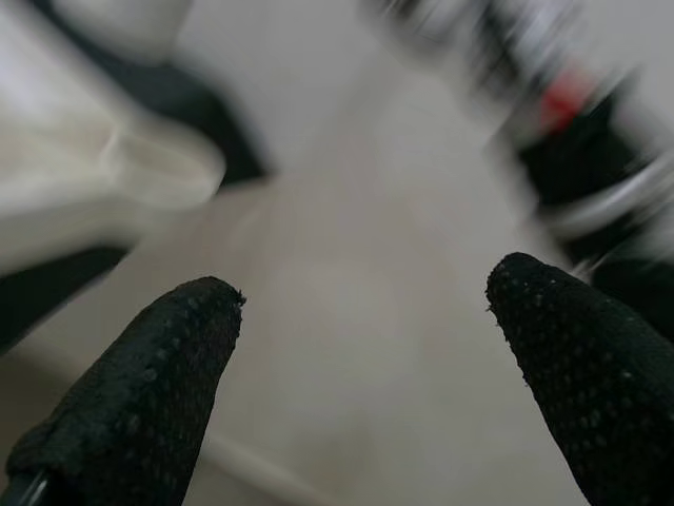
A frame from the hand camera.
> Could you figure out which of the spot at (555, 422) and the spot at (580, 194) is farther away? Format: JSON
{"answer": "spot at (580, 194)"}
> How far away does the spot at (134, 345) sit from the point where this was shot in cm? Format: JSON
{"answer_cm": 6.8}
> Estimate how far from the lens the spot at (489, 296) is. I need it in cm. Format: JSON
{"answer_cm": 10.8}
